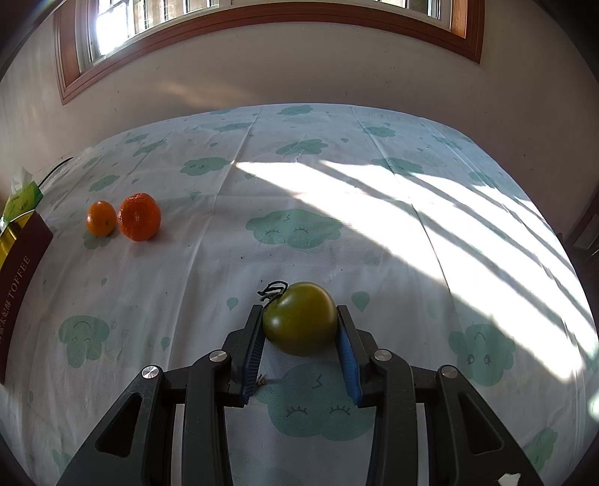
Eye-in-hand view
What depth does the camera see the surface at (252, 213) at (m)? about 0.184 metres
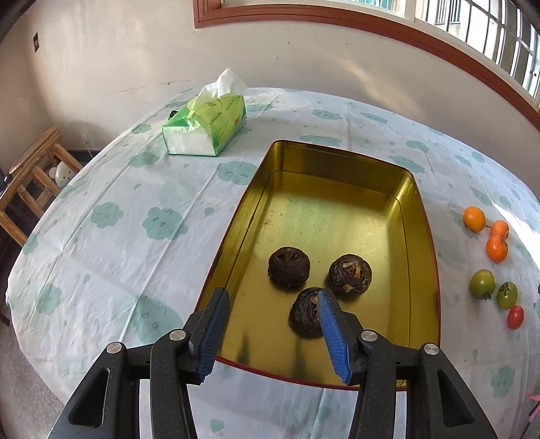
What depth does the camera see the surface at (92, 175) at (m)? about 0.310 metres
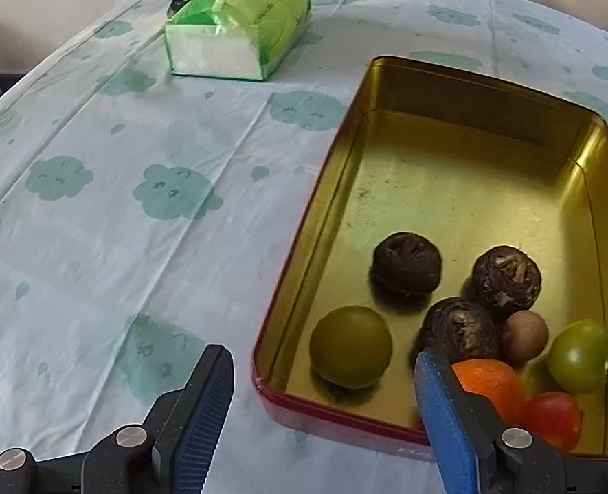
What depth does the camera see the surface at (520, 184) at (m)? about 0.259 metres
